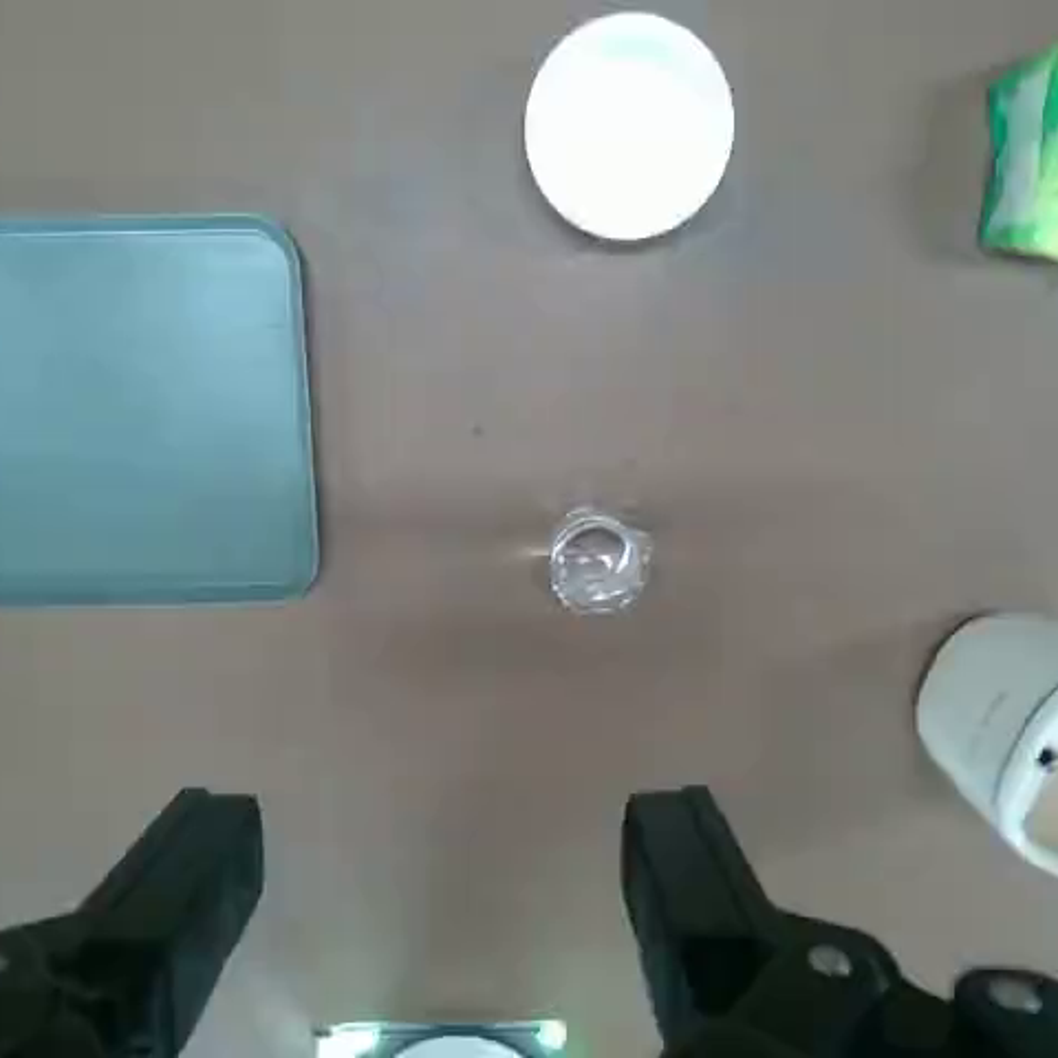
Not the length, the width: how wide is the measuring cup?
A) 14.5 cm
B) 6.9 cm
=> B)
